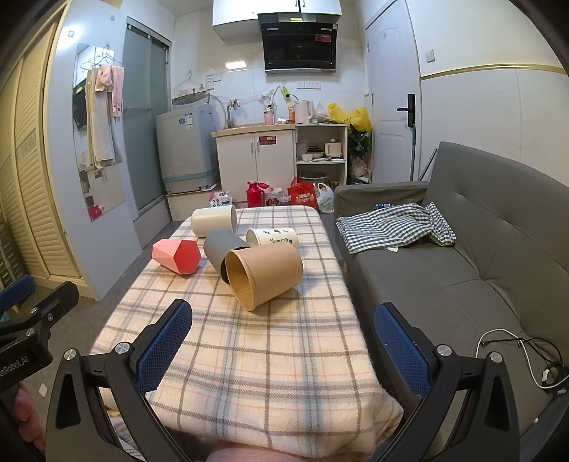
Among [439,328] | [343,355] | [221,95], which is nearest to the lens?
[343,355]

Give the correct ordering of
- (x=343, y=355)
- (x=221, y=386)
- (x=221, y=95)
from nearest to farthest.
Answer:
(x=221, y=386) → (x=343, y=355) → (x=221, y=95)

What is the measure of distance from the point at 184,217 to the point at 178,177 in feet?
1.323

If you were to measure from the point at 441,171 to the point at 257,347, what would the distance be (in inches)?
44.97

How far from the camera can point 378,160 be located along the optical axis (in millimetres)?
1904

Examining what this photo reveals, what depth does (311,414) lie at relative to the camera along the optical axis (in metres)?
0.165

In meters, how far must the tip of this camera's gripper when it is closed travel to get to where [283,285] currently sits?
0.174

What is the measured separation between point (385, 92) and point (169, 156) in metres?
2.045

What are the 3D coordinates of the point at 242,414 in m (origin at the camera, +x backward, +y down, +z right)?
(-0.164, 0.176, -0.043)

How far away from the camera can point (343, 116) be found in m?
1.864

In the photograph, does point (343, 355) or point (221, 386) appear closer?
point (221, 386)

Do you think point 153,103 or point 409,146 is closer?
point 409,146

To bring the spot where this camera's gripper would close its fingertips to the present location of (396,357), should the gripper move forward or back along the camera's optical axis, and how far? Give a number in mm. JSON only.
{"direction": "back", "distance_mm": 51}

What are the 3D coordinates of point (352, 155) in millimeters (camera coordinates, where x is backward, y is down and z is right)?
(-2018, -842, 682)

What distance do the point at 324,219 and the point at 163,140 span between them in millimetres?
1648

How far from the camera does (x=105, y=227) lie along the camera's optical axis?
107.8 cm

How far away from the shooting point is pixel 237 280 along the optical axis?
33.9 centimetres

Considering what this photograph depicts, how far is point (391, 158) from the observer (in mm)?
1624

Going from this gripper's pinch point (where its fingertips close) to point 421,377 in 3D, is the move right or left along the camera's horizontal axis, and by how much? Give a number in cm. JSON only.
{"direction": "right", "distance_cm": 5.0}

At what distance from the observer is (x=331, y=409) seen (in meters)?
0.168

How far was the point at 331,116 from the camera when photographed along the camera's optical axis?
189.5 centimetres

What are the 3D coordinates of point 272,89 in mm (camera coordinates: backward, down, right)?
(-1902, -1566, -123)

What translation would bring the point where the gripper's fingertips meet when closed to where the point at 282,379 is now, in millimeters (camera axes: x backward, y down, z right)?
(-76, 118, -3)

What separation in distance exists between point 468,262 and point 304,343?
2.738 feet

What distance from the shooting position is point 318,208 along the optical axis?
194.8 cm

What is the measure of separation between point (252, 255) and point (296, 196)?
1631mm
